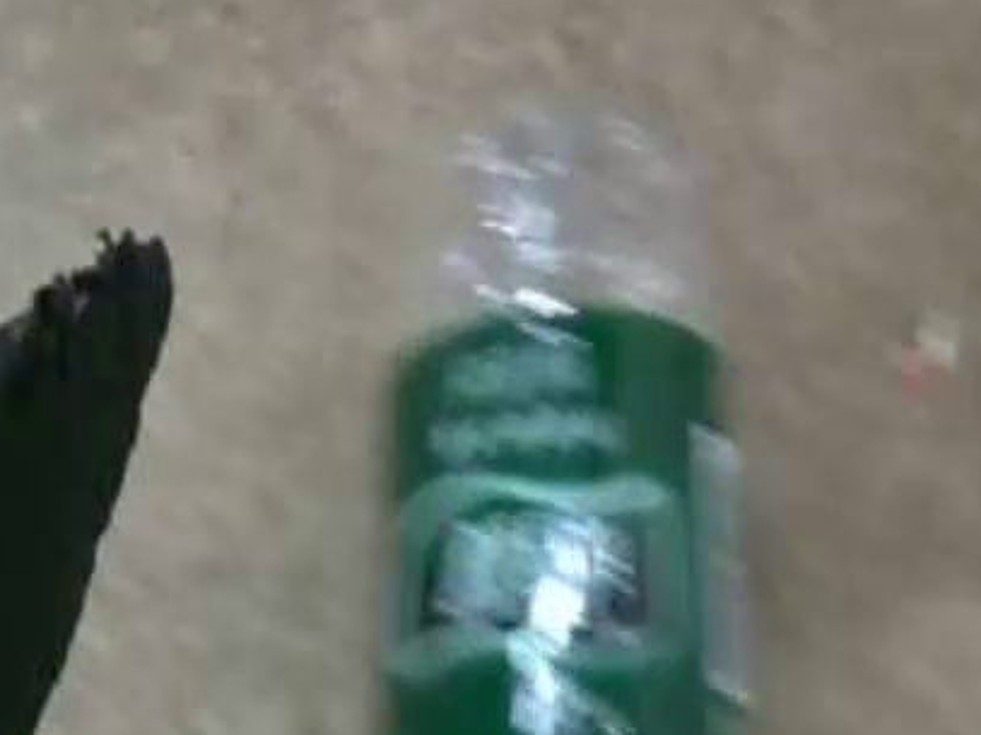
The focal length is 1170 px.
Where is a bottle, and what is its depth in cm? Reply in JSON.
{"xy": [567, 642], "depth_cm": 18.1}
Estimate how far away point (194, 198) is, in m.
0.255
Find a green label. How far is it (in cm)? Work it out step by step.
Pixel: (567, 473)
Endpoints: (395, 560), (732, 547)
Size in the image = √((732 - 395)² + (560 - 547)²) = 337 px
True size ≈ 5.7 cm
Distance from the camera = focal length · true size / size in the image = 1170 · 5.7 / 337 = 19.8 cm
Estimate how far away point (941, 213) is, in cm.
29.1
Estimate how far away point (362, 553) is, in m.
0.234
